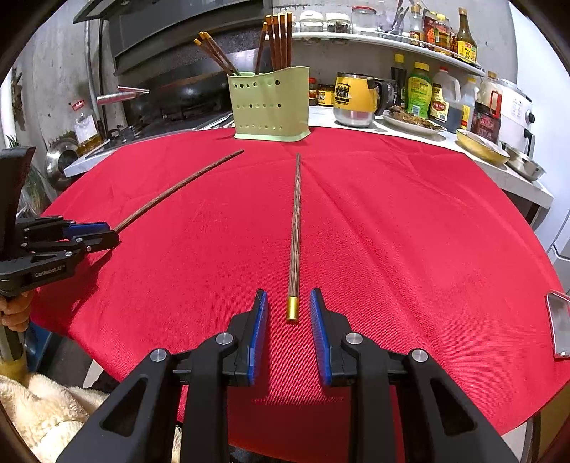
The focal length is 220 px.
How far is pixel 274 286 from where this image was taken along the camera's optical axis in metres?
0.144

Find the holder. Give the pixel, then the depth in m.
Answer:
(269,103), 0.318 m

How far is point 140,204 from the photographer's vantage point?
23.5 cm

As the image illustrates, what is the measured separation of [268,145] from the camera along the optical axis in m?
0.345

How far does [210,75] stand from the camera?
0.493 meters

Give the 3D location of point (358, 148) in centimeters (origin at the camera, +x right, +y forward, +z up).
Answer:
(11.8, 32.6, 15.7)

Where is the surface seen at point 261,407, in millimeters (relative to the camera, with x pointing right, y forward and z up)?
(-13, 88, -83)

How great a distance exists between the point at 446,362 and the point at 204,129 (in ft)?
2.129

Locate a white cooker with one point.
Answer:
(513, 110)

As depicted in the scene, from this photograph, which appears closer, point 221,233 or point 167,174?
point 221,233

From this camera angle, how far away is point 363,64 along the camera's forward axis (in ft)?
1.909

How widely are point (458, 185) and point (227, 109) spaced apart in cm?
73.8

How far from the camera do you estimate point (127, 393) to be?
4.3 cm

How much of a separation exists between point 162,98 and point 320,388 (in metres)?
0.797

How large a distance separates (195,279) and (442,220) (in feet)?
0.778

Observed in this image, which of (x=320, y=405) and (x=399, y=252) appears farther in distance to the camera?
(x=399, y=252)

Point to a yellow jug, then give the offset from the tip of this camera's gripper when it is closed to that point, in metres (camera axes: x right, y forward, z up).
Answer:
(354, 99), offset (0.147, 0.266, 0.354)

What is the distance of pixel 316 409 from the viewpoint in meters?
0.086

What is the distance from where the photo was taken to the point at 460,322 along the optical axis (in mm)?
109
